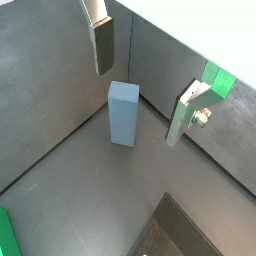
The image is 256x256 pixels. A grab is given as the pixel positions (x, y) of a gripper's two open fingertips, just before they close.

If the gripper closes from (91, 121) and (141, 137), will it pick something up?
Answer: No

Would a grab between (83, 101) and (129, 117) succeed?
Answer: No

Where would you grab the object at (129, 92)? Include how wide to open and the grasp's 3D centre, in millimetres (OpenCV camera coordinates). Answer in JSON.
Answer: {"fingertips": [[106, 107], [141, 111]], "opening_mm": 64, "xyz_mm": [-2, -26, 284]}

